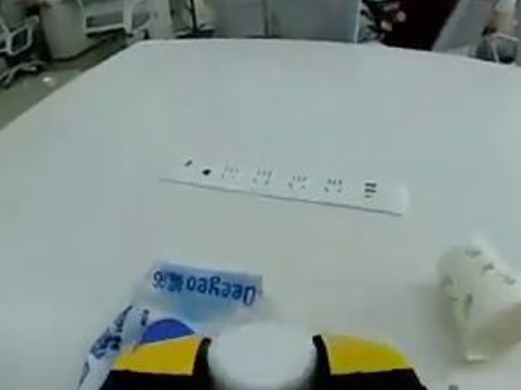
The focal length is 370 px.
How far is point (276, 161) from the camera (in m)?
0.49
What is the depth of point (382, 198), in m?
0.42
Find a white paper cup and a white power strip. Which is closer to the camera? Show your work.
White paper cup: pixel (495, 306), depth ≈ 21.0 cm
White power strip: pixel (373, 195), depth ≈ 42.4 cm
Compare the depths: 21.0 < 42.4
Closer to the camera: white paper cup
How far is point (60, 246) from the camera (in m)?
0.39
